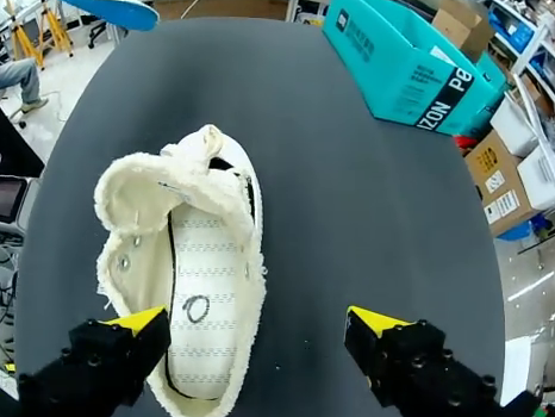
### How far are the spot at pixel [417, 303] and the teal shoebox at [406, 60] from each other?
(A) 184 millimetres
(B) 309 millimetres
(B) 309 millimetres

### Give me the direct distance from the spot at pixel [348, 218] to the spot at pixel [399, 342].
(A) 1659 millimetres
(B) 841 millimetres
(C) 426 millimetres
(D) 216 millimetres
(D) 216 millimetres

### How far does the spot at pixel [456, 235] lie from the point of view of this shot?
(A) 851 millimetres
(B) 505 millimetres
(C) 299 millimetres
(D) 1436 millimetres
(C) 299 millimetres

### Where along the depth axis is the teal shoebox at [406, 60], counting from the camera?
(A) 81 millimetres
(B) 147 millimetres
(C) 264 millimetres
(C) 264 millimetres

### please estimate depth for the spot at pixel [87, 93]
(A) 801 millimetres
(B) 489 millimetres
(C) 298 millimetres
(C) 298 millimetres

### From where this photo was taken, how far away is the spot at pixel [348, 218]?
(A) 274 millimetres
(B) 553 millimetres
(A) 274 millimetres

